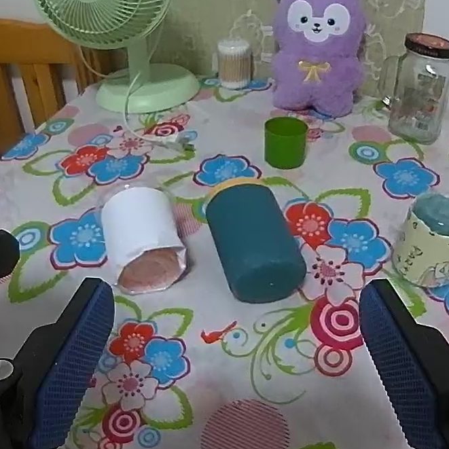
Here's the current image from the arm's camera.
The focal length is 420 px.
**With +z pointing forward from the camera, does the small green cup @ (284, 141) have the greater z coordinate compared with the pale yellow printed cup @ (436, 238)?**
Yes.

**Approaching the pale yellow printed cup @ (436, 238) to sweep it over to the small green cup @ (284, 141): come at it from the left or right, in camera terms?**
Right.

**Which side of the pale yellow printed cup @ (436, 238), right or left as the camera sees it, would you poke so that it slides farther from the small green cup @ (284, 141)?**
Left.

